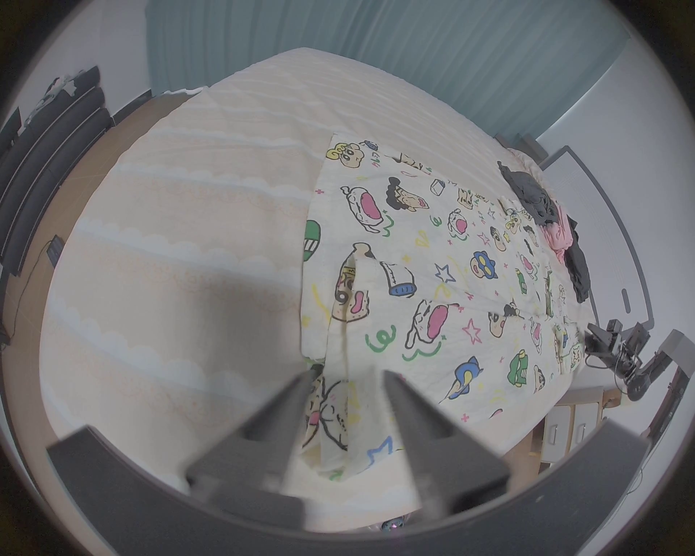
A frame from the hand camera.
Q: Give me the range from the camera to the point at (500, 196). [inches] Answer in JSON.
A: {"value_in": 14.4}
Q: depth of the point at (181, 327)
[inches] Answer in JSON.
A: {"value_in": 3.6}
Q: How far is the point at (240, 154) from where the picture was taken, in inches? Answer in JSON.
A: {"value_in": 6.2}
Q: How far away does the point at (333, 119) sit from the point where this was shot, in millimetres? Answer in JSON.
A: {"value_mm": 235}
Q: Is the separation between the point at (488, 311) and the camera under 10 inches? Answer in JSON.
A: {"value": true}
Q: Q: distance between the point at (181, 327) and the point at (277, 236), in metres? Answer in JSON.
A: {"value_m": 0.091}
